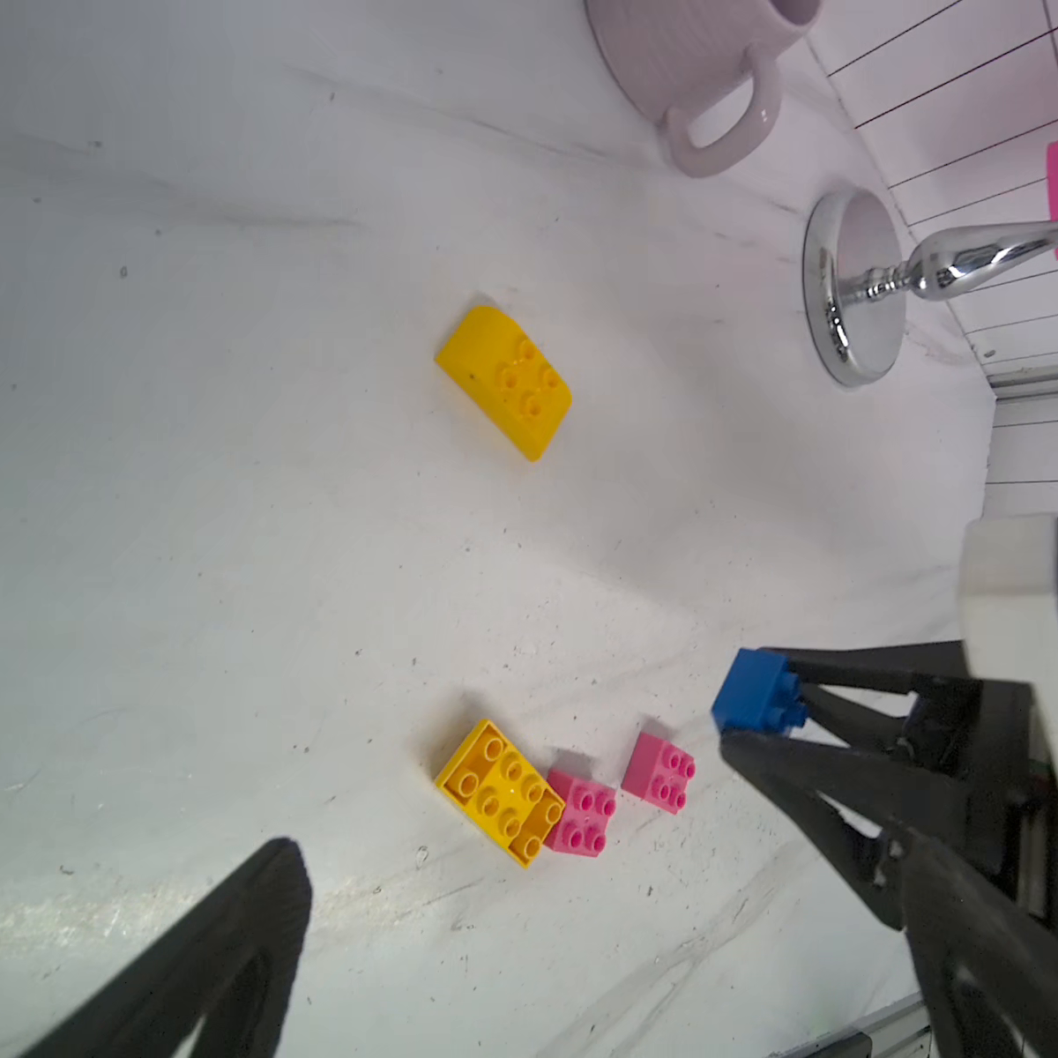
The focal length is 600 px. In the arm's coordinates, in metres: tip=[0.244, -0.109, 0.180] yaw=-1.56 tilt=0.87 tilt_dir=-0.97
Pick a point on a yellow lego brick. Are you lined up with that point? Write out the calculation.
Yellow lego brick: at (489, 358)
Going straight down, the gripper lands at: (265, 672)
Gap right in the picture ≈ 0.085 m
Gap up in the picture ≈ 0.116 m
Picture right, in the arm's axes = (cos(yaw), sin(yaw)) = (cos(-1.56), sin(-1.56)) = (0.011, -1.000)
Picture up, in the arm's axes = (-sin(yaw), cos(yaw)) = (1.000, 0.011)
Move = gap right × picture right + gap up × picture up = 0.085 × (0.011, -1.000) + 0.116 × (1.000, 0.011) = (0.117, -0.084) m
New position = tip + move = (0.244, -0.109) + (0.117, -0.084) = (0.361, -0.193) m
Length of the move = √(0.117² + (-0.084)²) = 0.144 m
Lined up (within 0.02 m)? 0.144 ≥ 0.02, so no
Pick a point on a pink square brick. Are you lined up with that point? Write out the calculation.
Pink square brick: at (660, 773)
Going straight down, the gripper lands at: (265, 672)
Gap right in the picture ≈ 0.197 m
Gap up in the picture ≈ -0.085 m
Picture right, in the arm's axes = (cos(yaw), sin(yaw)) = (cos(-1.56), sin(-1.56)) = (0.011, -1.000)
Picture up, in the arm's axes = (-sin(yaw), cos(yaw)) = (1.000, 0.011)
Move = gap right × picture right + gap up × picture up = 0.197 × (0.011, -1.000) + (-0.085) × (1.000, 0.011) = (-0.083, -0.198) m
New position = tip + move = (0.244, -0.109) + (-0.083, -0.198) = (0.161, -0.307) m
Length of the move = √((-0.083)² + (-0.198)²) = 0.215 m
Lined up (within 0.02 m)? 0.215 ≥ 0.02, so no
